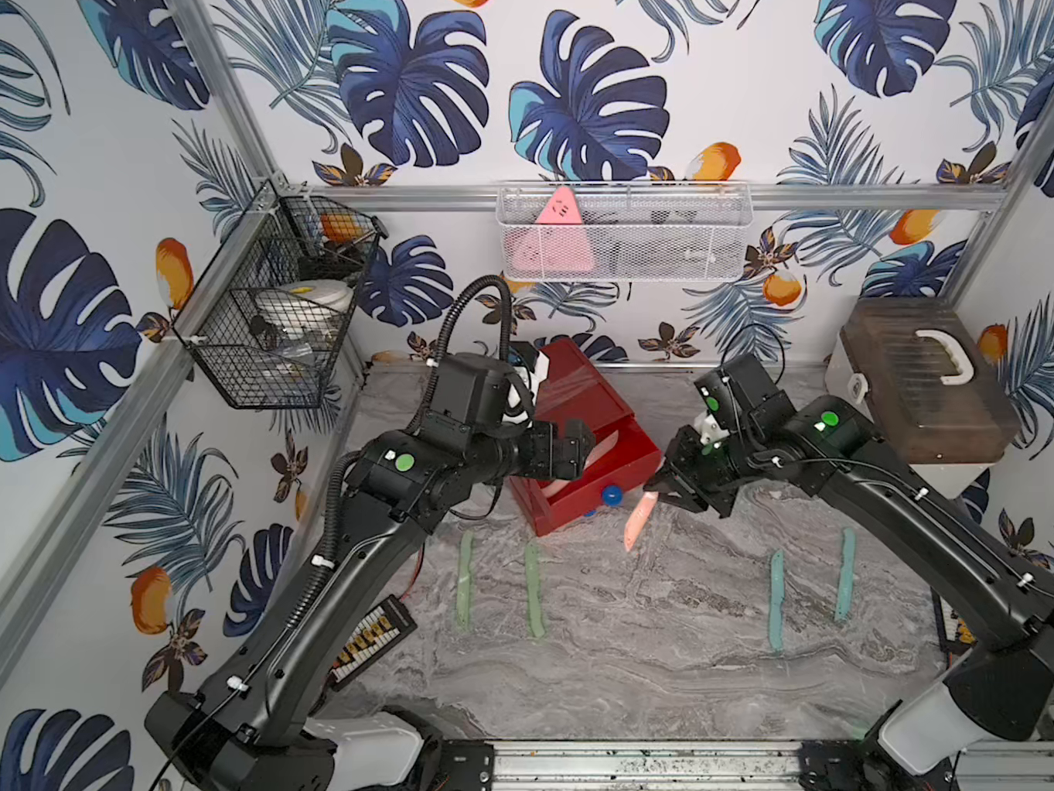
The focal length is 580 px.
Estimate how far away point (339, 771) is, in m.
0.52
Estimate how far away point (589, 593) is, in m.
0.93
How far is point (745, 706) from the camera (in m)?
0.82
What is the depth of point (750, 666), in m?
0.85
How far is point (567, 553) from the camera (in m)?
0.98
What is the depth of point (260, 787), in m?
0.38
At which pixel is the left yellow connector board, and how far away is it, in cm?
(404, 623), 87.6 cm
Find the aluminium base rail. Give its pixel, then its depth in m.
(533, 779), 0.772 m
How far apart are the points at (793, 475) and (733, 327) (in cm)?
74.4
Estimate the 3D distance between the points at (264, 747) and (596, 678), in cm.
52.3
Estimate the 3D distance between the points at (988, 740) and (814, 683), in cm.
37.1
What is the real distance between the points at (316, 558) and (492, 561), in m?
0.55
